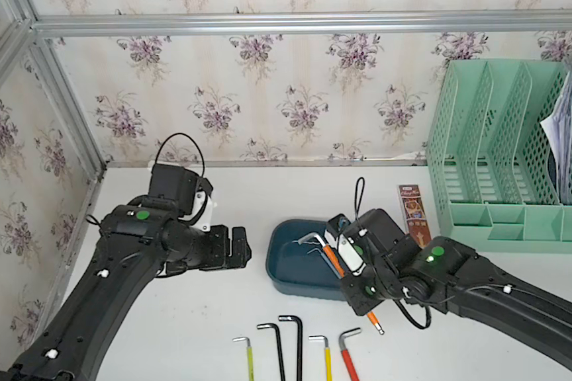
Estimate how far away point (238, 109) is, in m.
1.160
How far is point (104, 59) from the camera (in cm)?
105.0
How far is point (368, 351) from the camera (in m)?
0.915
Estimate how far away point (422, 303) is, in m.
0.574
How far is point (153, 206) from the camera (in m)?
0.639
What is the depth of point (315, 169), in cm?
124.1
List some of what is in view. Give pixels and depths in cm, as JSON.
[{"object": "yellow handled hex key", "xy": [330, 365], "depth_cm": 89.5}, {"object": "mint green file organizer", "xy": [519, 149], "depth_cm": 124.8}, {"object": "short black hex key", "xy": [269, 325], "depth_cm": 94.4}]
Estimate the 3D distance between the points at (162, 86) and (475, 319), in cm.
86.6
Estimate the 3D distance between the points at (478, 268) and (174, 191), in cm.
39.5
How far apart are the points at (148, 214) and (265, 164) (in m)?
0.715
